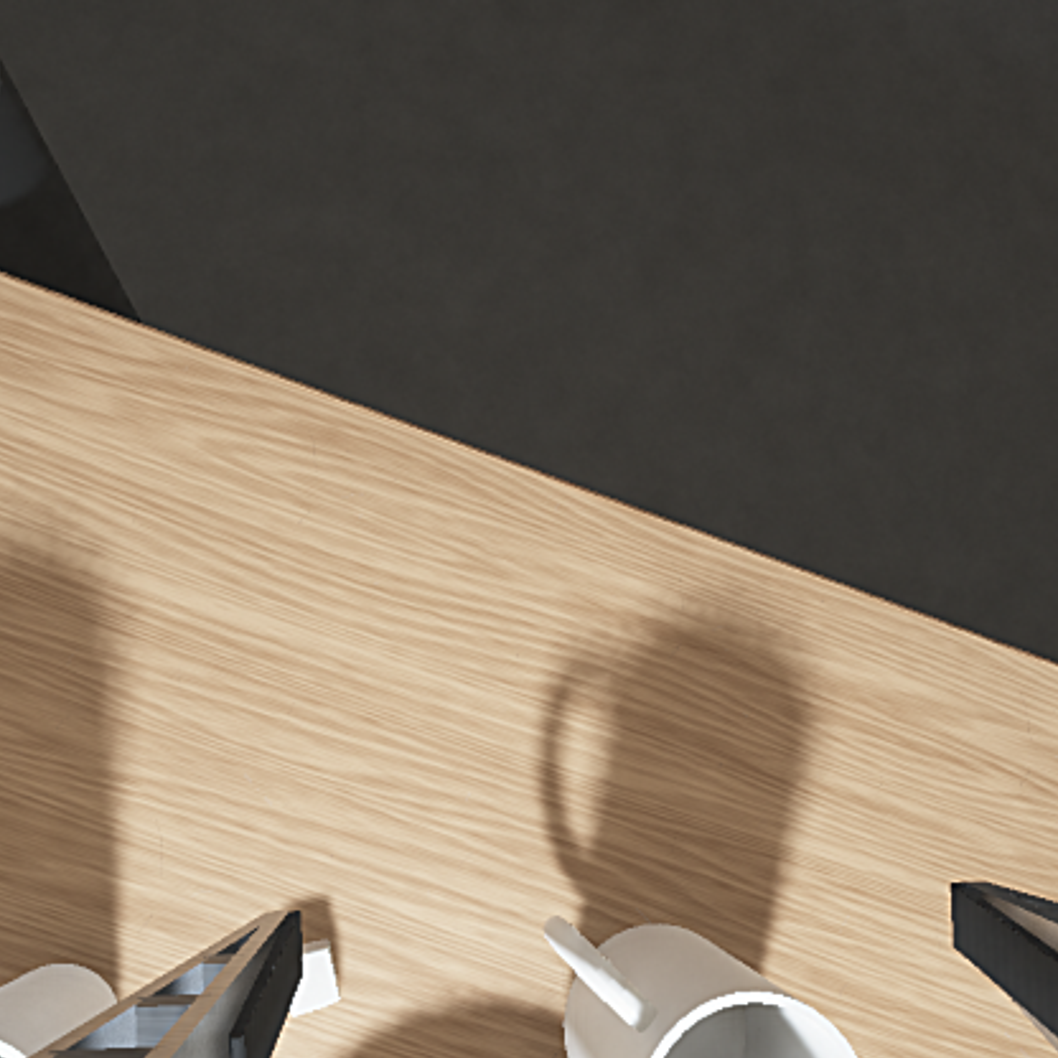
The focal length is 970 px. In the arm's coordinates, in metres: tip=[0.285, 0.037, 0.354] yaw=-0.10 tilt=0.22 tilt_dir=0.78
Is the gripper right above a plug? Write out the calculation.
Plug: at (316, 977)
Going straight down, the gripper lands at: (431, 771)
Error right in the image ≈ -0.048 m
Error up in the image ≈ -0.073 m
Image right, in the arm's axes = (cos(yaw), sin(yaw)) = (cos(-0.10), sin(-0.10)) = (0.995, -0.100)
Image up, in the arm's axes = (-sin(yaw), cos(yaw)) = (0.100, 0.995)
Move = error right × image right + error up × image up = -0.048 × (0.995, -0.100) + (-0.073) × (0.100, 0.995) = (-0.055, -0.068) m
Goal = tip + move = (0.285, 0.037) + (-0.055, -0.068) = (0.230, -0.031) m
Length of the move = √((-0.055)² + (-0.068)²) = 0.087 m
Lined up (within 0.02 m)? 0.087 ≥ 0.02, so no
